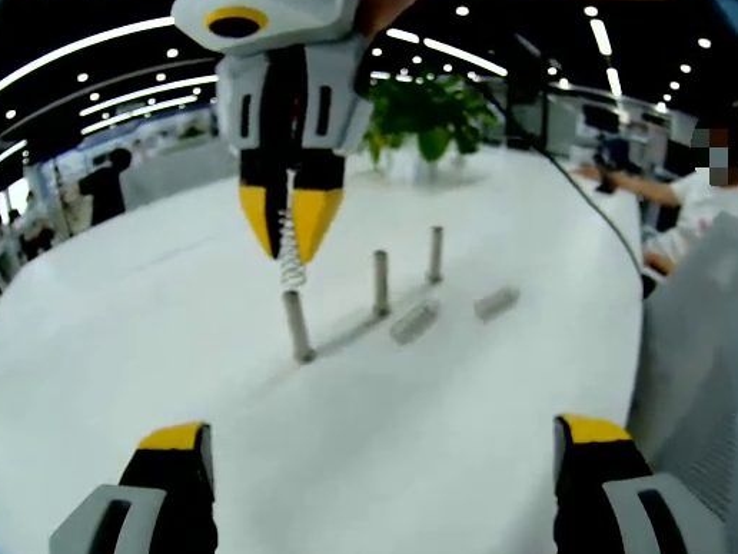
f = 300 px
Point (309,450): less than 7 centimeters from camera? (Y/N)

N

How far into the scene is point (472,172), counting from the camera? Roughly is fine.

Roughly 86 centimeters

I'm wondering how far point (528,212) is from point (299,402). Roughly is fine.

Roughly 53 centimeters

